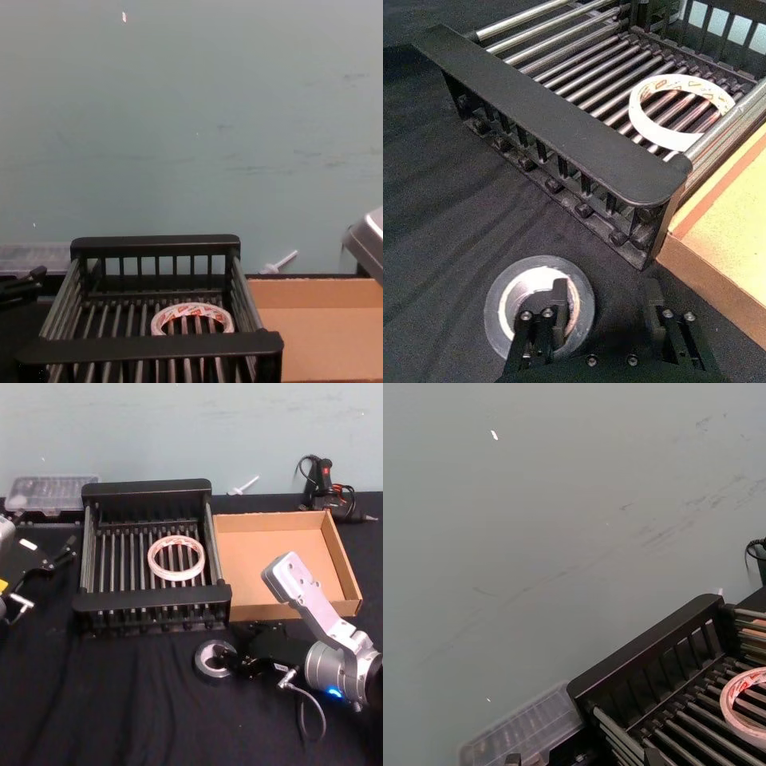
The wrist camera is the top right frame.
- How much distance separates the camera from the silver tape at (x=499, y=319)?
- 175 millimeters
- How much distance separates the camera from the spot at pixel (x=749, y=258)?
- 202 millimeters
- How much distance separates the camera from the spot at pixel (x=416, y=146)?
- 286 millimeters
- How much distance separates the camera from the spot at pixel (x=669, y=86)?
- 297 millimeters
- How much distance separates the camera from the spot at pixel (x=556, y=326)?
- 151 millimeters
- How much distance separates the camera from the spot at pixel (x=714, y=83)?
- 310 millimeters
